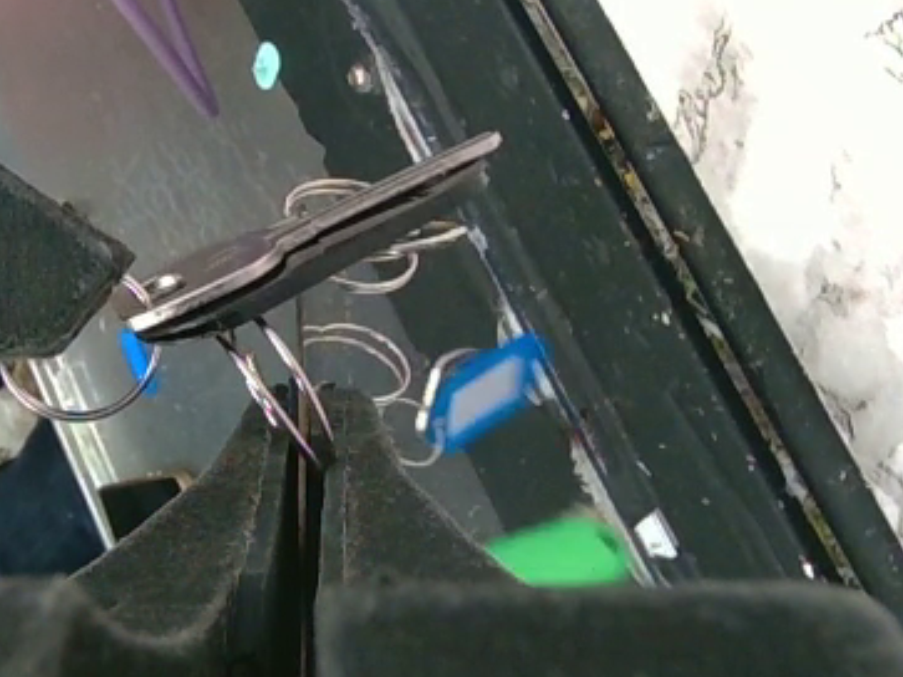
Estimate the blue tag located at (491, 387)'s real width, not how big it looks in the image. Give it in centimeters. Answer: About 2.7 centimeters.
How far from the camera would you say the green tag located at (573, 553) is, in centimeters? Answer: About 36.8 centimeters.
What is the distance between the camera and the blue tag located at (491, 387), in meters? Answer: About 0.376 meters.
